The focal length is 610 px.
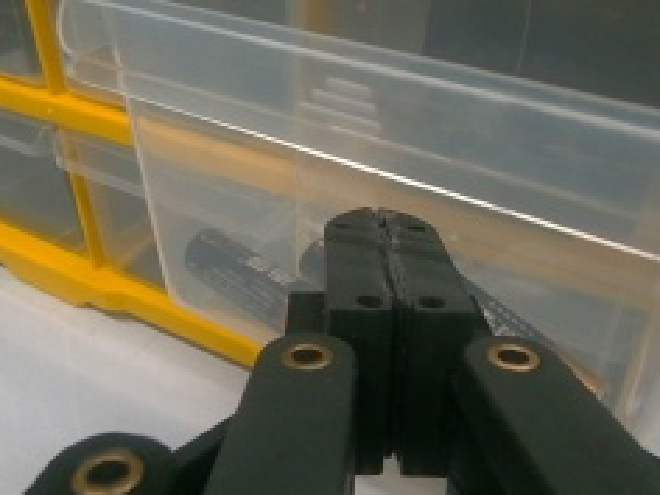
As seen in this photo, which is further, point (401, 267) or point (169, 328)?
point (169, 328)

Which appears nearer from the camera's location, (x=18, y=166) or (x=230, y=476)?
(x=230, y=476)

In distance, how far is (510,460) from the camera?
2.40 inches

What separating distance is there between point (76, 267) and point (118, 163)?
0.309 feet

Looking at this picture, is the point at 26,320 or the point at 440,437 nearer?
the point at 440,437

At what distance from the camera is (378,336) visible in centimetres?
8.4

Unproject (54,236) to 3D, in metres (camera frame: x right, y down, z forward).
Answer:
(-0.147, -0.006, 0.323)

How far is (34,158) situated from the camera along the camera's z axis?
287 millimetres

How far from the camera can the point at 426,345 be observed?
0.083 metres

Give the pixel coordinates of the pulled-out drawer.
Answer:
(462, 149)

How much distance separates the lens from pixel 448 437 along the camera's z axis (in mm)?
83

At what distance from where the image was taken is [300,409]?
65 mm

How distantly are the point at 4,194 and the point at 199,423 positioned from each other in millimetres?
166

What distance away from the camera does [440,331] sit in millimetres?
82

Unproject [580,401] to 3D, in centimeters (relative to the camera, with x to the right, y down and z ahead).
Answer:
(2.7, 1.7, 6.6)

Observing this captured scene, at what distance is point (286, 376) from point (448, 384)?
2.4cm

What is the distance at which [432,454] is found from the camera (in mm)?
86

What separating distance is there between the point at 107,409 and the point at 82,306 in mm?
74
